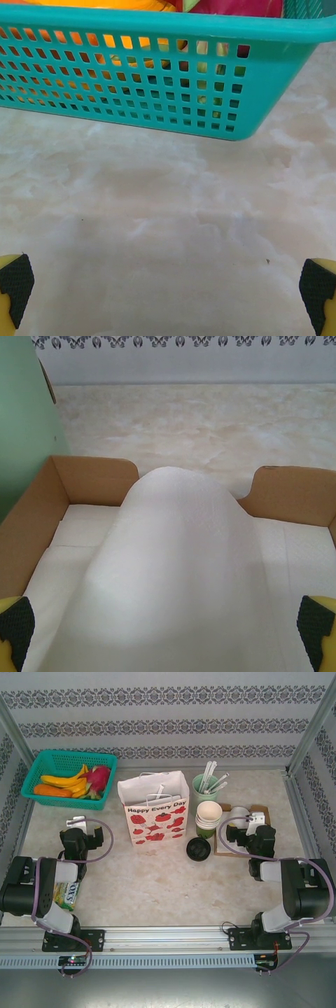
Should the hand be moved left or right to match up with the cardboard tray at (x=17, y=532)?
Left
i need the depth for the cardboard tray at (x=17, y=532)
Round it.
7 inches
